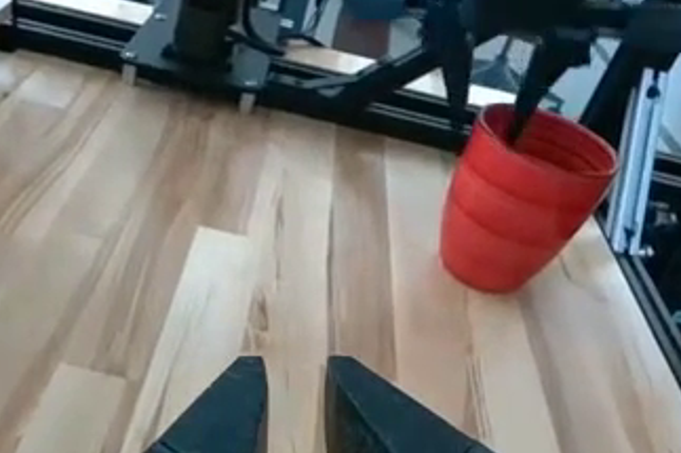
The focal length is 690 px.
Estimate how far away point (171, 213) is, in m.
0.462
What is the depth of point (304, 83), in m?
0.610
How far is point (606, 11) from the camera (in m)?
0.361
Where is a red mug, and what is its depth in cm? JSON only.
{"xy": [521, 201], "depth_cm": 40.7}
